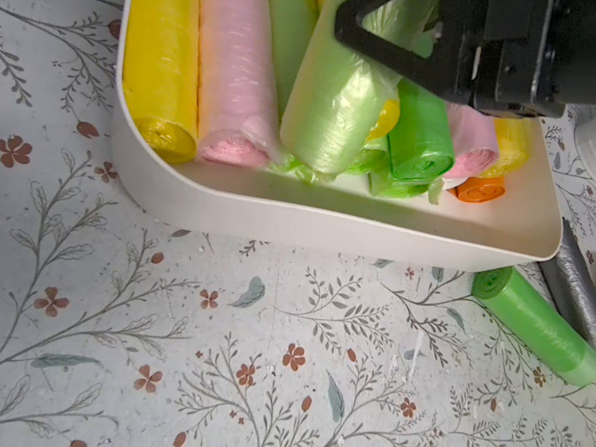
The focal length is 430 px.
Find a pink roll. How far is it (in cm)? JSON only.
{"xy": [237, 58], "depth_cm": 26.1}
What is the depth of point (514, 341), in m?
0.413
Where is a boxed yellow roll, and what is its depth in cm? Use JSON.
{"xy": [160, 45], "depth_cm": 23.8}
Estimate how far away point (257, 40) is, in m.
0.273
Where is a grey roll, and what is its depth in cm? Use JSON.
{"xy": [580, 300], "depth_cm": 43.6}
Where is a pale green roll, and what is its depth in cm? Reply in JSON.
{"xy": [338, 112], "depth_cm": 22.8}
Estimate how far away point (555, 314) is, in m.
0.396
